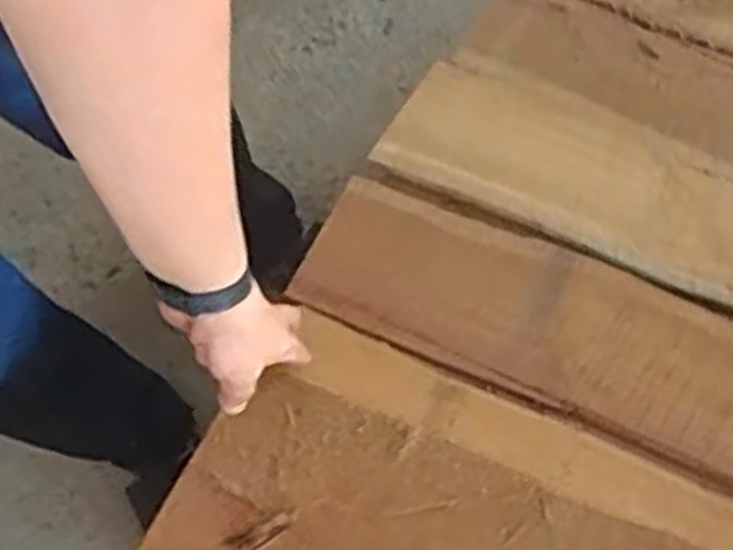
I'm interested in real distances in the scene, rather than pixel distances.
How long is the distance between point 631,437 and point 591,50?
15.62 inches

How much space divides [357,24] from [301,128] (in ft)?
0.674

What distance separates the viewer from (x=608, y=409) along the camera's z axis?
72.5cm

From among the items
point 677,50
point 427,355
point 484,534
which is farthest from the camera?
point 677,50

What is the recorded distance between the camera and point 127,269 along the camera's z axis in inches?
53.82

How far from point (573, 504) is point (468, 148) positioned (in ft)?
1.110

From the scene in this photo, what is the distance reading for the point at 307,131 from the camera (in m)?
1.412

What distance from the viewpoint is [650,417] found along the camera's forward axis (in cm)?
71.7

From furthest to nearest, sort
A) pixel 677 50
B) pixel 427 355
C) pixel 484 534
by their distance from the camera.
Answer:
pixel 677 50 → pixel 427 355 → pixel 484 534

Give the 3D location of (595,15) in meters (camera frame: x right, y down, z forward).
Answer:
(0.229, -0.257, 0.918)

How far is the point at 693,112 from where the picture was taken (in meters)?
0.851

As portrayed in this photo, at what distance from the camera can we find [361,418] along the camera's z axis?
72.7 centimetres

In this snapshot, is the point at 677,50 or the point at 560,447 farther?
the point at 677,50

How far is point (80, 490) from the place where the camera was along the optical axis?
1.196m

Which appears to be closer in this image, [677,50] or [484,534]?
[484,534]

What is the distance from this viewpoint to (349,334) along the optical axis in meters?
0.771

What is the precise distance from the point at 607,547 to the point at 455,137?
0.388 meters

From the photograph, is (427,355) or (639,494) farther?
(427,355)

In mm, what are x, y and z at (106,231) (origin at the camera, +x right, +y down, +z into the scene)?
(-359, -59, 1392)

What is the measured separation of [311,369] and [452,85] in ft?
1.021

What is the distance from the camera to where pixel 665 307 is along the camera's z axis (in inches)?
29.70

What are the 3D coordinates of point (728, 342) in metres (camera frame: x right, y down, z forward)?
(0.296, 0.055, 0.731)

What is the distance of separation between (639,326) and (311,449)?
28.2 centimetres
